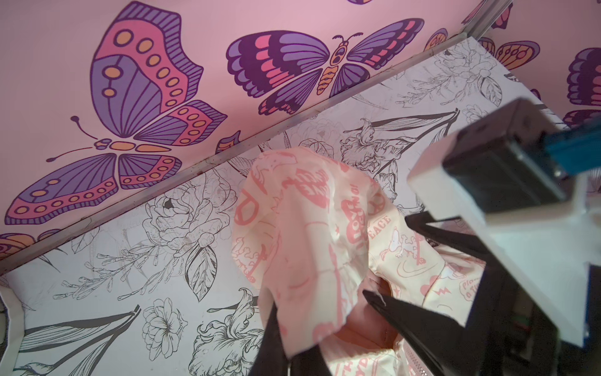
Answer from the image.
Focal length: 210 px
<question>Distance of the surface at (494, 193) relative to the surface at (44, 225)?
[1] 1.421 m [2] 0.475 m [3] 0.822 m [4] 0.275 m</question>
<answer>2</answer>
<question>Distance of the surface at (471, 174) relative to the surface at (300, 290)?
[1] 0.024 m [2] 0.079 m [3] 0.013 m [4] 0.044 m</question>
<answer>2</answer>
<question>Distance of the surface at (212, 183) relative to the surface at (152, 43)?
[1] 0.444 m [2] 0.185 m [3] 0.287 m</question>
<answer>2</answer>
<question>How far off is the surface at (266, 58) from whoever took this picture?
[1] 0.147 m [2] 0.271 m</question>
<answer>2</answer>
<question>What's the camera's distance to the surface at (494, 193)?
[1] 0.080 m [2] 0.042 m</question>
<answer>1</answer>
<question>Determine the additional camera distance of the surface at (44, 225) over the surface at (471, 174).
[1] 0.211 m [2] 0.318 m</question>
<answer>1</answer>
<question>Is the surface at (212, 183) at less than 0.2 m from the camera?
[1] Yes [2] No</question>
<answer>2</answer>
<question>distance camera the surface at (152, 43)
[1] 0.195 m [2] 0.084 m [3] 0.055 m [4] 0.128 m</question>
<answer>1</answer>
